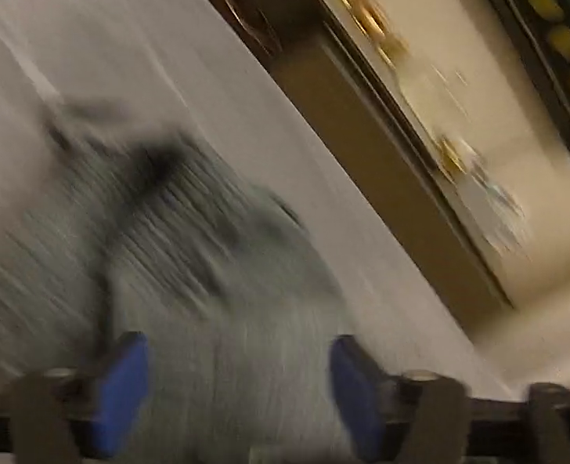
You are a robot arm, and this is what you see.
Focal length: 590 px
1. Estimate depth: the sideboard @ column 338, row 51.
1.483m.
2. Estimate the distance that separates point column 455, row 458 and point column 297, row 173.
0.460m.
